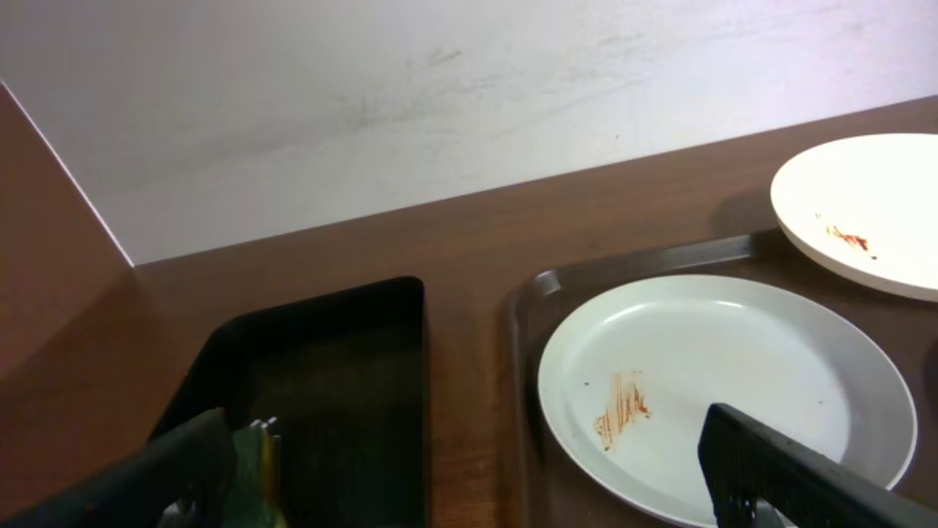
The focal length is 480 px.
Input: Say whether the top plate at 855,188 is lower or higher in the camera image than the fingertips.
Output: The top plate at 855,188 is higher in the camera image.
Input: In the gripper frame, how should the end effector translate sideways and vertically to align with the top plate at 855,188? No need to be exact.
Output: It's 320 millimetres to the right and 43 millimetres down.
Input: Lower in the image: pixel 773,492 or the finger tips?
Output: In the image, pixel 773,492 appears lower than the finger tips.
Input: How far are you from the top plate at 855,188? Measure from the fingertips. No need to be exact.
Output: I estimate 448 millimetres.
